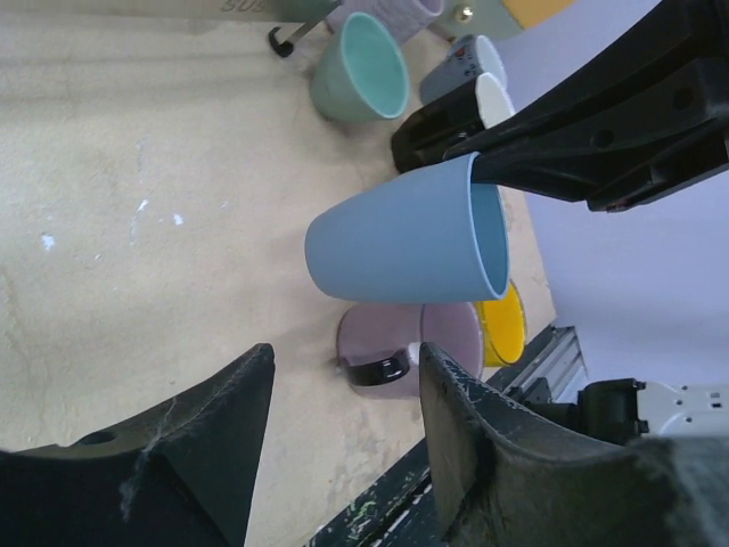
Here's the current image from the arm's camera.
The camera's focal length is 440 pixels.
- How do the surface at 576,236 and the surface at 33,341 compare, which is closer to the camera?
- For the surface at 576,236 versus the surface at 33,341, closer to the camera is the surface at 33,341.
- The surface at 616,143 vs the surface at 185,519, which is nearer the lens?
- Out of the surface at 616,143 and the surface at 185,519, closest to the camera is the surface at 185,519.
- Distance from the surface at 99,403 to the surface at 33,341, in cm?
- Straight-line distance, the surface at 33,341 to the surface at 99,403: 4.4 cm.
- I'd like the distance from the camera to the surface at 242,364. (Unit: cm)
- Measured from the camera, the surface at 242,364 is 12.2 cm away.
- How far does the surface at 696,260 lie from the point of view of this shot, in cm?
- Looking through the camera, the surface at 696,260 is about 65.9 cm away.
